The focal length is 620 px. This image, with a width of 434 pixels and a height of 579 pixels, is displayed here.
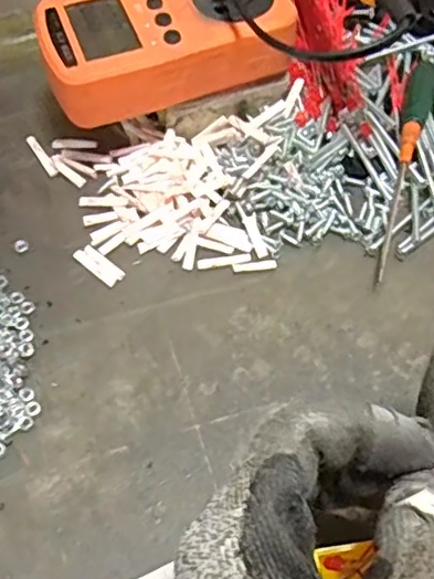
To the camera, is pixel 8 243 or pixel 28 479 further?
pixel 8 243

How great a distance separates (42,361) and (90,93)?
13.0cm

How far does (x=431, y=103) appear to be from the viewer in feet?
1.21

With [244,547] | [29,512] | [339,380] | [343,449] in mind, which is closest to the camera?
[244,547]

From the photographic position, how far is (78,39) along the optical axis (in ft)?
1.04

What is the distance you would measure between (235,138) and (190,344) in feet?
0.41

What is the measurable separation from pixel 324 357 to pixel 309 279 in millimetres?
45

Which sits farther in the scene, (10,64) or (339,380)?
(10,64)

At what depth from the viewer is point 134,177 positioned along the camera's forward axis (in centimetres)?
33.8

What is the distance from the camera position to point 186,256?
323mm

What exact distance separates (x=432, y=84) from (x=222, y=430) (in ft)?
0.79

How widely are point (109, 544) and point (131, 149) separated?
208 mm

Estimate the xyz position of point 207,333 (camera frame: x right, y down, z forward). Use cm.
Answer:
(-0.5, 2.2, 30.5)

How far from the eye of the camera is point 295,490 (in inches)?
6.30

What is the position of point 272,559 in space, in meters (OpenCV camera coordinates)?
(0.014, 0.067, 0.150)

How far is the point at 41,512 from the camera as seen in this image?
260 mm

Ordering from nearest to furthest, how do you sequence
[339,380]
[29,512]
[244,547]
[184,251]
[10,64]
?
1. [244,547]
2. [29,512]
3. [339,380]
4. [184,251]
5. [10,64]

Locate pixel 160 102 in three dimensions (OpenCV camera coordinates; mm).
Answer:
(-29, -96, 328)

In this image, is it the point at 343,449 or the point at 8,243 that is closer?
the point at 343,449

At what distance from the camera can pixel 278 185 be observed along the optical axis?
1.127ft

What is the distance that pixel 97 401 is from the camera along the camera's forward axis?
11.22 inches

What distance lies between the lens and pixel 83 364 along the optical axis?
0.29 meters

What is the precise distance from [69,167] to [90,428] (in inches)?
5.96
